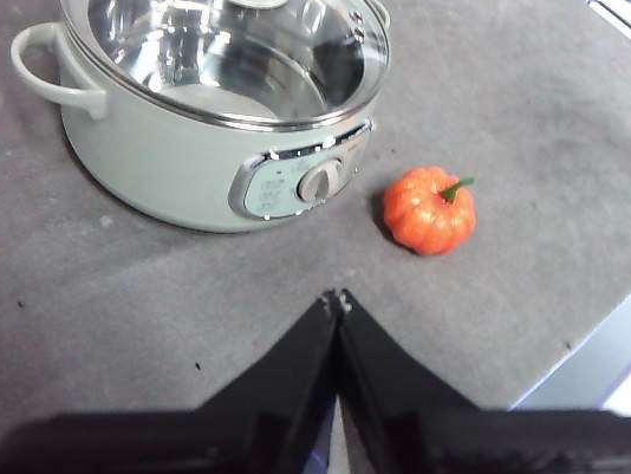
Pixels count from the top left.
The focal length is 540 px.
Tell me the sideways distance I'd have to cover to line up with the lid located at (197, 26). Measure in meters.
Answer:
0.120 meters left
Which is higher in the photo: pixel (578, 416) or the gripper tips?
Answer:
the gripper tips
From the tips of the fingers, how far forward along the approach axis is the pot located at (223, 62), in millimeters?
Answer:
about 398 millimeters
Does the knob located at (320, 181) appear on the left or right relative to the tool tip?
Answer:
left
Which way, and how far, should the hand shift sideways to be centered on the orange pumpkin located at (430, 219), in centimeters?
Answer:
8.2 centimeters right
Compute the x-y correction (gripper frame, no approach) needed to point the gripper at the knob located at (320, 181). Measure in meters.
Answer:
0.012 meters left, 0.059 meters down
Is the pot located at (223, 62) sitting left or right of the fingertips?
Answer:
left
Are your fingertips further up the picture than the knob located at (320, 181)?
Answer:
no
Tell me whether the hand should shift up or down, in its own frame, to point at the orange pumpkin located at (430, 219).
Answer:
down
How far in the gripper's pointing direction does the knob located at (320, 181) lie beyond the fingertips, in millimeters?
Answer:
about 273 millimeters
